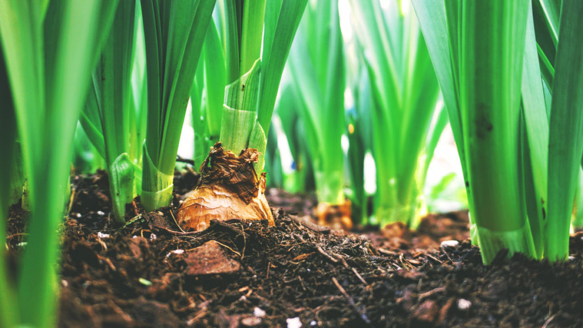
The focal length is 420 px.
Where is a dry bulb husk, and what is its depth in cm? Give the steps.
Pixel: (225, 191)
Opposite edges: (179, 223), (258, 159)
Size in pixels = sqrt((258 - 179)^2 + (223 - 159)^2) = 102 px
Real size: about 5.3 cm
Depth = focal length * real size / size in pixels = 420 * 5.3 / 102 = 21.8 cm
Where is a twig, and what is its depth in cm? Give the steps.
Pixel: (350, 301)
Opposite edges: (332, 277), (369, 324)
Size in pixels = sqrt((369 - 332)^2 + (324 - 277)^2) = 60 px
Real size: about 2.3 cm
Depth = focal length * real size / size in pixels = 420 * 2.3 / 60 = 16.1 cm
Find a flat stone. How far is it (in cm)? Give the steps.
Pixel: (210, 261)
Opposite edges: (184, 258), (240, 264)
Size in pixels = sqrt((240 - 184)^2 + (264 - 258)^2) = 56 px
Real size: about 2.4 cm
Depth = focal length * real size / size in pixels = 420 * 2.4 / 56 = 18.0 cm
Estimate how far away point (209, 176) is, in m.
0.222
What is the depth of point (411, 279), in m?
0.171
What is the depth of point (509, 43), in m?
0.161
